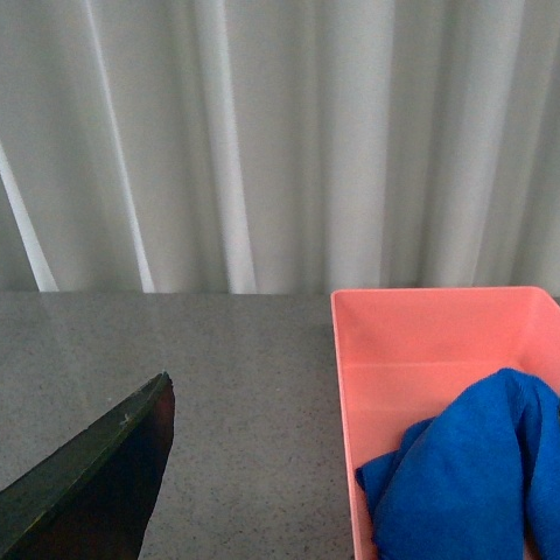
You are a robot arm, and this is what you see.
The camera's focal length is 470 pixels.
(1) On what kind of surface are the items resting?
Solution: The items are resting on a speckled grey surface.
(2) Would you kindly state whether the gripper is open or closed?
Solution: This cannot be determined, as only one dark shape that may be part of the gripper is visible.
(3) What forward advance puts the fingertips level with the bright-blue towel at <478, 478>? I need it in mm. Tell me briefly.
Solution: Still 152 mm.
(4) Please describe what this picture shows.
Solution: The picture shows a coral-pink bin containing a crumpled blue cloth on a speckled grey surface, with a pale curtain behind it and a dark, angular object at the lower left.
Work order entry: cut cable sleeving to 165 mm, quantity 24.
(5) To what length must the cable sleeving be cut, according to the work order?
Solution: The cable sleeving must be cut to 165 mm.
